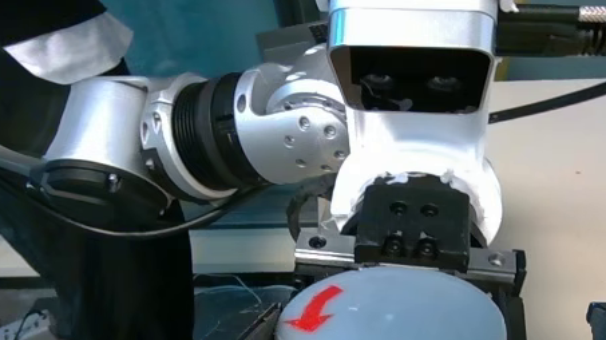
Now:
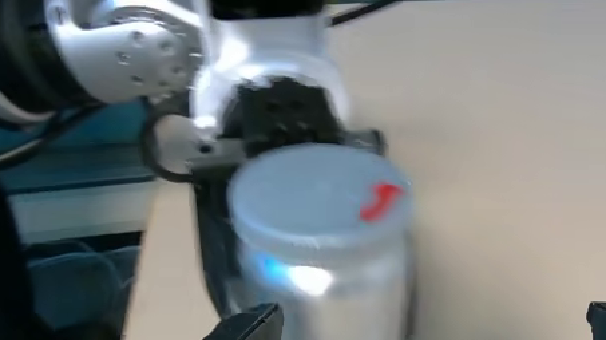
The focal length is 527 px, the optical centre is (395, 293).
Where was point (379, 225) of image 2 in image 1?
moved
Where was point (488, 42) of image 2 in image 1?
out of view
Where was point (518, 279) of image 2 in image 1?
out of view
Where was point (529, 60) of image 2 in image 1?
out of view
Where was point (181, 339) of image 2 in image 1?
out of view
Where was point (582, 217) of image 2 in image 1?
out of view
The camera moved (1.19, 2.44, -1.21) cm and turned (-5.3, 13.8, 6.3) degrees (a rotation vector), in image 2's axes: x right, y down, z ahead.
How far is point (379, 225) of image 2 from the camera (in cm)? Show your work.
Match in image 1: it moved, so can't triangulate
Depth by eye ≈ 13.4 cm
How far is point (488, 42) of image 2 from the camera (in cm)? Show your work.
Match in image 1: out of view, so can't triangulate
Depth by eye ≈ 60.0 cm
